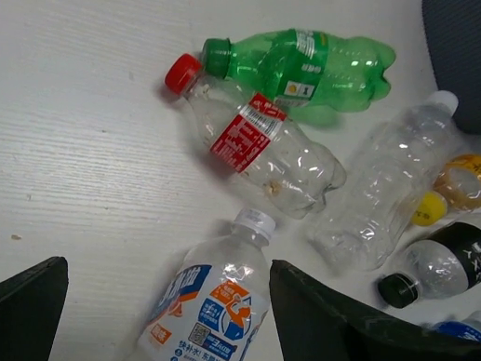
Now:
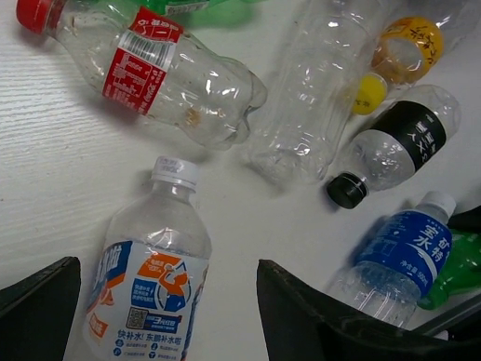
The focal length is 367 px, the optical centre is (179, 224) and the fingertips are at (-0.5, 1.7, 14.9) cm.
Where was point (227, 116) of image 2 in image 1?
[309, 189]
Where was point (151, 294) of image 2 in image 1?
[216, 317]
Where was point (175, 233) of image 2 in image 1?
[249, 269]
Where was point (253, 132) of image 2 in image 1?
[324, 212]
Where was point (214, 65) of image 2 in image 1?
[307, 146]
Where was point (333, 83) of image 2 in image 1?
[398, 191]
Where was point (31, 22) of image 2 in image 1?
[174, 84]
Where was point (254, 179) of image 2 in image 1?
[314, 256]
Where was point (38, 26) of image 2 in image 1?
[179, 88]
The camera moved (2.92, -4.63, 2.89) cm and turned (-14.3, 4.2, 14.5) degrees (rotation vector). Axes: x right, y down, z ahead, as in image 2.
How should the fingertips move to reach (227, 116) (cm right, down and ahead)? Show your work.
Match in image 1: (309, 189)
Lens distortion: small
Corrected for the turn = (309, 189) rotated by (14.3, -4.2, -14.5) degrees = (262, 65)
Disparity in y = 65 − 116 = -51 px
Pixels from centre = 65 − 224 = -159 px
Depth = (focal length × move down − pixels from centre × move ahead) ÷ disparity = (367 × (-4.63) − (-159) × 2.89) ÷ (-51) = (-1699.21 − (-459.51)) ÷ (-51) = -1239.7 ÷ (-51) = 24.3 cm
Right of the camera = (x − centre x) × depth ÷ focal length = (227 − 179) × 24.3 ÷ 367 = 3.2 cm
Down from the camera = (y − centre y) × depth ÷ focal length = (116 − 224) × 24.3 ÷ 367 = -7.2 cm
Offset = (right, down, depth) − fingertips = (3.2, -7.2, 24.3) − (-0.5, 1.7, 14.9) = (3.7, -8.9, 9.4) cm
Between the fingers? no
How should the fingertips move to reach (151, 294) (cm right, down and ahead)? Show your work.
Match in image 1: (216, 317)
Lens distortion: small
Corrected for the turn = (216, 317) rotated by (14.3, -4.2, -14.5) degrees = (198, 216)
Disparity in y = 216 − 294 = -78 px
Pixels from centre = 216 − 224 = -8 px
Depth = (focal length × move down − pixels from centre × move ahead) ÷ disparity = (367 × (-4.63) − (-8) × 2.89) ÷ (-78) = (-1699.21 − (-23.12)) ÷ (-78) = -1676.09 ÷ (-78) = 21.5 cm
Right of the camera = (x − centre x) × depth ÷ focal length = (151 − 179) × 21.5 ÷ 367 = -1.6 cm
Down from the camera = (y − centre y) × depth ÷ focal length = (294 − 224) × 21.5 ÷ 367 = 4.1 cm
Offset = (right, down, depth) − fingertips = (-1.6, 4.1, 21.5) − (-0.5, 1.7, 14.9) = (-1.1, 2.4, 6.6) cm
Between the fingers? no
